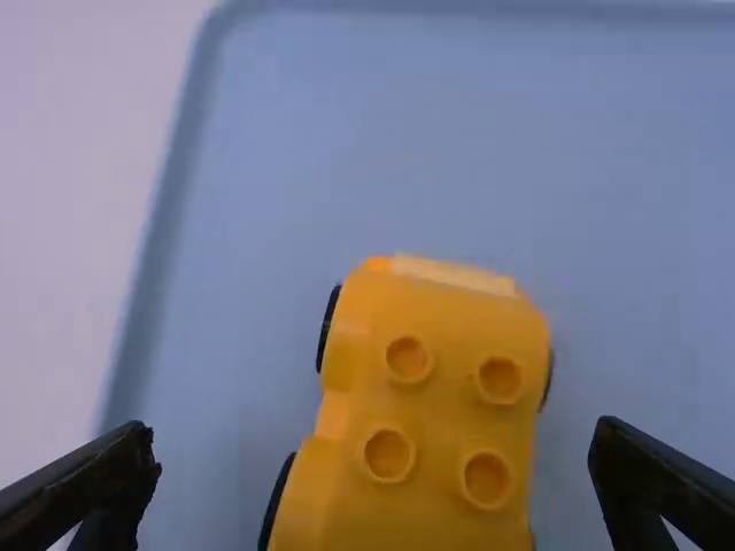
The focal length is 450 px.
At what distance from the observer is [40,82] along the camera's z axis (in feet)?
0.654

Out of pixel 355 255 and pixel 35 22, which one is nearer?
pixel 355 255

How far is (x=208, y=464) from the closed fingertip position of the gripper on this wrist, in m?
0.065

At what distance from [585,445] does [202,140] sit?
0.587ft

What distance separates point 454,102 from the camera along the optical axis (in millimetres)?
194

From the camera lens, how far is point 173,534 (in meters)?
0.126

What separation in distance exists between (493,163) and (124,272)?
0.146m

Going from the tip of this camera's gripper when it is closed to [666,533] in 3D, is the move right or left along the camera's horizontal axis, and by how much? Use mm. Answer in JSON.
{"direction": "right", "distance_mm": 52}

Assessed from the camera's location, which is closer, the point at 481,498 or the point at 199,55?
the point at 481,498

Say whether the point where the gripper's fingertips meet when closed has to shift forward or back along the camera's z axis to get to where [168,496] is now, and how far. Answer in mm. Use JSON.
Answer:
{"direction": "forward", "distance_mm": 35}

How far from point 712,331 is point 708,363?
12 millimetres

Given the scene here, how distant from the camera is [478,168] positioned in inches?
7.08

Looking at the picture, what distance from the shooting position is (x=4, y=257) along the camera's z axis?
0.535 feet

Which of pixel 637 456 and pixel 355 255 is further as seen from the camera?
pixel 355 255

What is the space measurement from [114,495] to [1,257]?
0.422 ft

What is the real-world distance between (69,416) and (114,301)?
3.9 centimetres

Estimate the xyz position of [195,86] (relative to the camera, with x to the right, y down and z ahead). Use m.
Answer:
(-0.076, -0.085, 0.196)

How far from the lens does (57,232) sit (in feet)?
0.550

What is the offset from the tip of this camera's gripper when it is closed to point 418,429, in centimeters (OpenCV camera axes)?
(0.8, -0.8, -1.4)

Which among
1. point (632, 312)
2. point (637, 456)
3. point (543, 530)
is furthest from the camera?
point (632, 312)

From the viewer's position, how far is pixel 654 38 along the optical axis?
0.213m

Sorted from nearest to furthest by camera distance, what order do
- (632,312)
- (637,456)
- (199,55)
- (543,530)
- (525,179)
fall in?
(637,456) < (543,530) < (632,312) < (525,179) < (199,55)

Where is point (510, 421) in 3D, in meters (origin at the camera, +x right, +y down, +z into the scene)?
(0.026, 0.026, 0.083)

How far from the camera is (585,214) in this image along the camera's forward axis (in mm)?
172

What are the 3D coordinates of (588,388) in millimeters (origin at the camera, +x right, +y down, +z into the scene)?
(71, 35, 145)

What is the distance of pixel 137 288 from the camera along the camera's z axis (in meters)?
0.158

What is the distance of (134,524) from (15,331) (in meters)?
0.102
